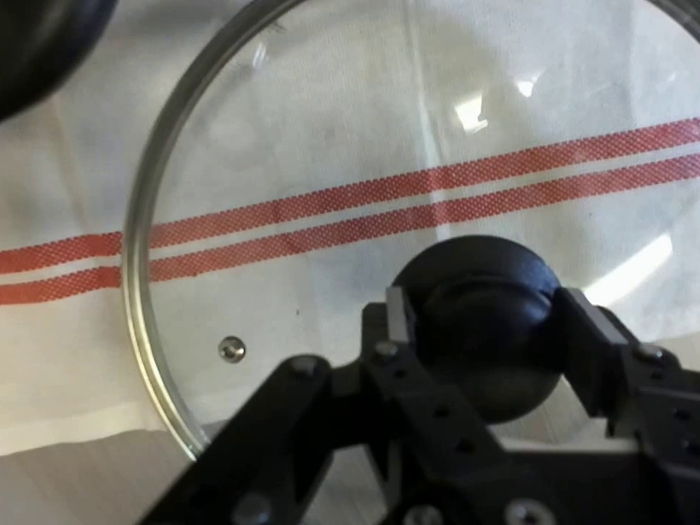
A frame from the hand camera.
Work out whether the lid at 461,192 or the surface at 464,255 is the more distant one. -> the lid at 461,192
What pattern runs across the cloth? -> Two red stripes
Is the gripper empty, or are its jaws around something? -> Around a black knob
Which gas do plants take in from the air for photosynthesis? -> Carbon dioxide
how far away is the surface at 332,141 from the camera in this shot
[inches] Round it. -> 9 inches
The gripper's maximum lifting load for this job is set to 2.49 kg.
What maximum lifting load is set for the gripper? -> 2.49 kg
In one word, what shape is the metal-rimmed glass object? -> Round
